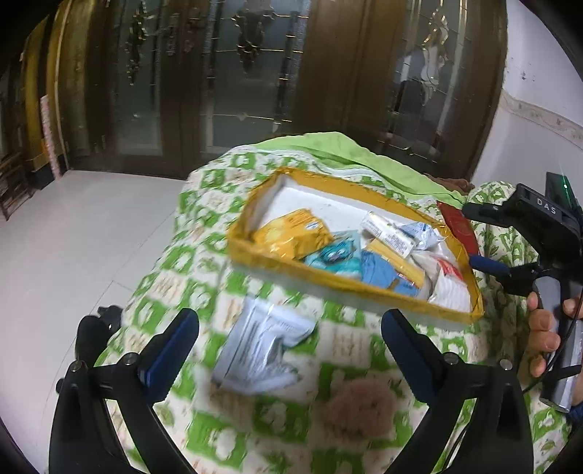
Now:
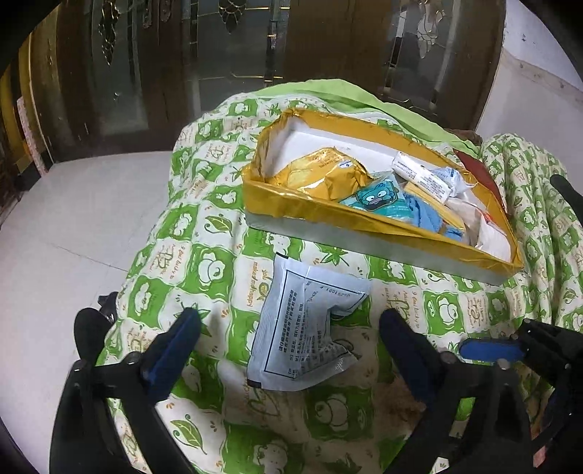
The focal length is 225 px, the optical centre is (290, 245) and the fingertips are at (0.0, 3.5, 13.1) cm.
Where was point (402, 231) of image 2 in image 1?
[349, 286]
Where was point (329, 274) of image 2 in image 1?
[285, 314]
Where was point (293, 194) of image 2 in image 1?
[261, 252]
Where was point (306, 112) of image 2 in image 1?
[295, 171]
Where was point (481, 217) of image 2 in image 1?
[440, 271]
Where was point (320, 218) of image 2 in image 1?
[283, 271]
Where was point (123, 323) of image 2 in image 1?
[127, 330]
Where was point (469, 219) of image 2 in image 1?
[431, 272]
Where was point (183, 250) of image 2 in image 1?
[181, 282]
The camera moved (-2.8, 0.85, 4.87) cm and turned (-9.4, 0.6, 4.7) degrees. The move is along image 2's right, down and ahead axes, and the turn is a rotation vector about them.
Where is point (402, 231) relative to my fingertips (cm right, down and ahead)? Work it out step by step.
Match in image 1: (349, 286)
Lens distortion: too large to triangulate
Depth by eye ≈ 13.6 cm
Right of the camera ≈ 7.4 cm
Down from the camera ≈ -0.9 cm
Offset = (right, down, depth) - fingertips = (7.4, -0.9, 13.6) - (0.0, 3.5, 13.1) = (7.4, -4.4, 0.5) cm
Between the fingers? no
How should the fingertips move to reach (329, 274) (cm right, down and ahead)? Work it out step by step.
Match in image 1: (285, 314)
Lens distortion: small
With the camera's turn undone = (285, 314) rotated by (9.4, -0.6, -4.7) degrees = (287, 276)
Disparity in x = 287 - 329 = -42 px
Pixels from centre = 287 - 290 = -3 px
Depth = (focal length * move right - pixels from centre * move ahead) / disparity = (225 * (-2.8) - (-3) * 4.87) / (-42) = (-630 - (-14.61)) / (-42) = -615.39 / (-42) = 14.7 cm
Right of the camera = (x - centre x) * depth / focal length = (329 - 290) * 14.7 / 225 = 2.5 cm
Down from the camera = (y - centre y) * depth / focal length = (274 - 245) * 14.7 / 225 = 1.9 cm
Offset = (right, down, depth) - fingertips = (2.5, 1.9, 14.7) - (0.0, 3.5, 13.1) = (2.5, -1.6, 1.6) cm
Between the fingers? no
